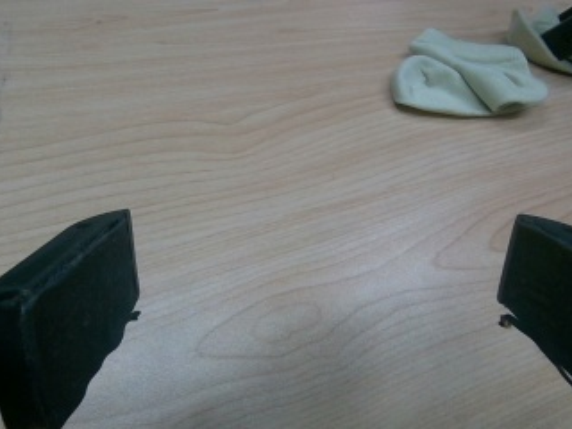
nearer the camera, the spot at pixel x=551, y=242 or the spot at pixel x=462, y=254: the spot at pixel x=551, y=242
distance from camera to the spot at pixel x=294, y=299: 143 mm
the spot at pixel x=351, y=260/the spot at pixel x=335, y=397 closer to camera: the spot at pixel x=335, y=397
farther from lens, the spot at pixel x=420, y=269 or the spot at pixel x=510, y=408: the spot at pixel x=420, y=269
